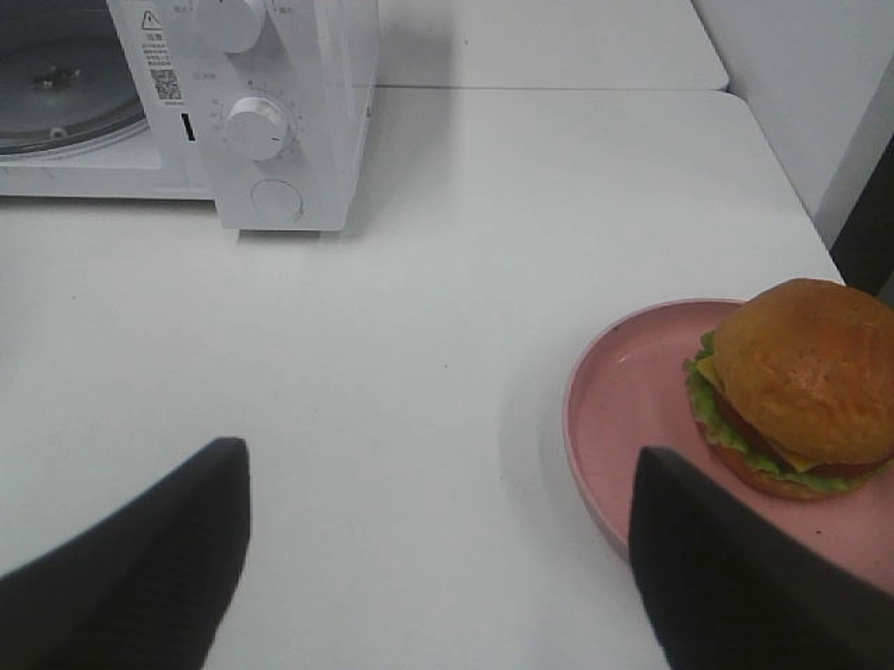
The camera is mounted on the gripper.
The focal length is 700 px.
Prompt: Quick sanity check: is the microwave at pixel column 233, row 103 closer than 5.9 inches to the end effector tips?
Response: no

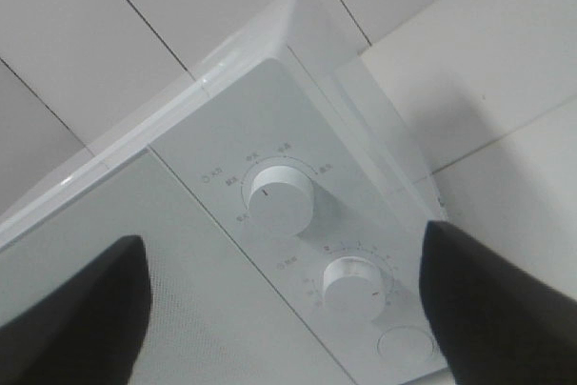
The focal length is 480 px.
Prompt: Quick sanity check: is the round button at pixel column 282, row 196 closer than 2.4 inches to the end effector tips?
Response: no

